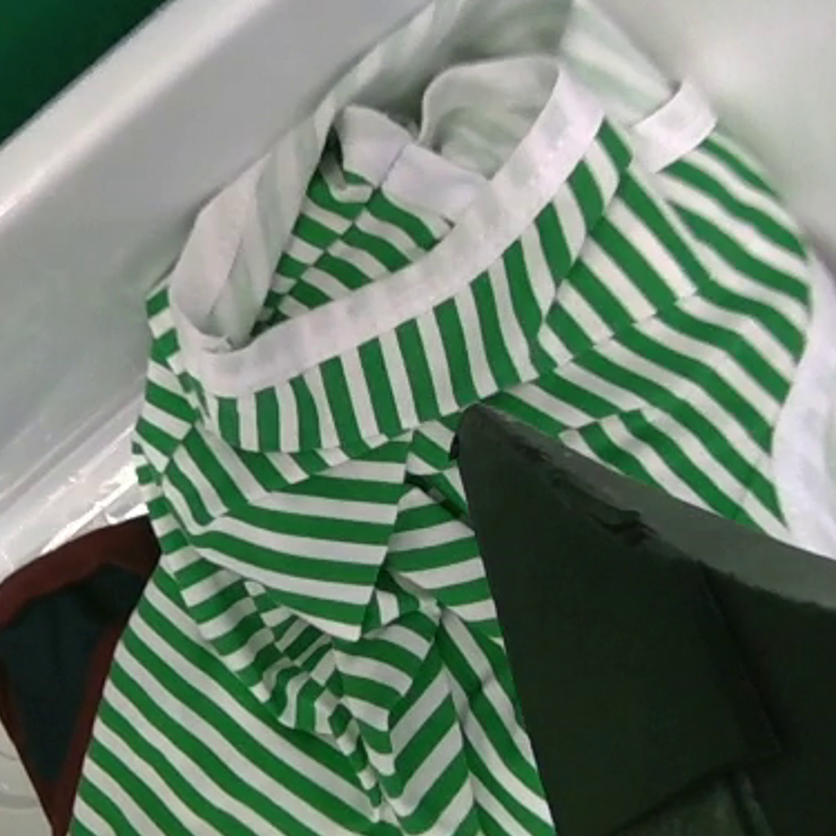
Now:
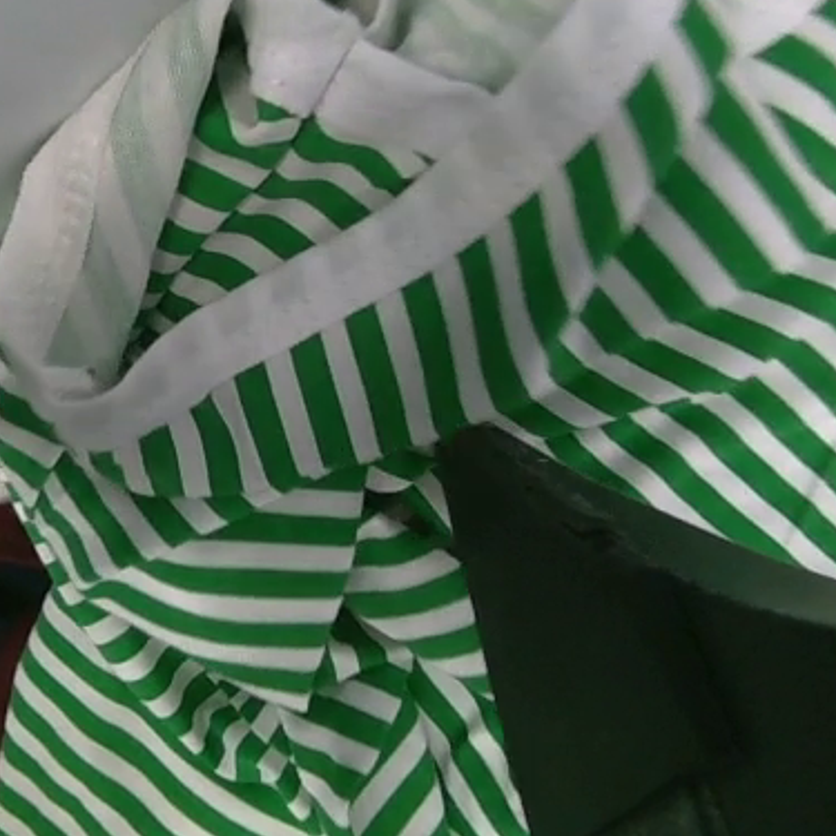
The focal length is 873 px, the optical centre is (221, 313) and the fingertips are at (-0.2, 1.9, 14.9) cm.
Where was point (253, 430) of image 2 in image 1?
[331, 404]
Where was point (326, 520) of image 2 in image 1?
[377, 484]
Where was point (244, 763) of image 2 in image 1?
[303, 705]
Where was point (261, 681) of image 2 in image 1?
[324, 613]
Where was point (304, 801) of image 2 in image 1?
[351, 734]
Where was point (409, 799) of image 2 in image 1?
[433, 733]
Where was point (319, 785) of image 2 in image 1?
[365, 707]
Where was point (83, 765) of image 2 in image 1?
[168, 721]
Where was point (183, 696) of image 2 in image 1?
[256, 656]
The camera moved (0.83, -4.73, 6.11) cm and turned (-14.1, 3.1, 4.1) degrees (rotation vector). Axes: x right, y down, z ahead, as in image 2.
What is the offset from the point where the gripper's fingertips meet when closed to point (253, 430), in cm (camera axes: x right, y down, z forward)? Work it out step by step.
Same point in image 1: (331, 404)
Lens distortion: small
Corrected for the turn = (331, 404) rotated by (14.1, -3.1, -4.1) degrees = (282, 182)
Parallax in y = 182 − 430 = -248 px
Pixels from centre = 182 − 313 = -131 px
Depth = (focal length × move down − pixels from centre × move ahead) / parallax = (873 × (-4.73) − (-131) × 6.11) / (-248) = (-4129.29 − (-800.41)) / (-248) = -3328.88 / (-248) = 13.4 cm
Right of the camera = (x − centre x) × depth / focal length = (253 − 221) × 13.4 / 873 = 0.5 cm
Down from the camera = (y − centre y) × depth / focal length = (430 − 313) × 13.4 / 873 = 1.8 cm
Offset = (right, down, depth) − fingertips = (0.5, 1.8, 13.4) − (-0.2, 1.9, 14.9) = (0.7, -0.1, -1.5) cm
Between the fingers? maybe
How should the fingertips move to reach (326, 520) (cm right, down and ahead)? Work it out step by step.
Same point in image 1: (377, 484)
Lens distortion: small
Corrected for the turn = (377, 484) rotated by (14.1, -3.1, -4.1) degrees = (330, 257)
Parallax in y = 257 − 520 = -263 px
Pixels from centre = 257 − 313 = -56 px
Depth = (focal length × move down − pixels from centre × move ahead) / parallax = (873 × (-4.73) − (-56) × 6.11) / (-263) = (-4129.29 − (-342.16)) / (-263) = -3787.13 / (-263) = 14.4 cm
Right of the camera = (x − centre x) × depth / focal length = (326 − 221) × 14.4 / 873 = 1.7 cm
Down from the camera = (y − centre y) × depth / focal length = (520 − 313) × 14.4 / 873 = 3.4 cm
Offset = (right, down, depth) − fingertips = (1.7, 3.4, 14.4) − (-0.2, 1.9, 14.9) = (1.9, 1.5, -0.5) cm
Between the fingers? yes
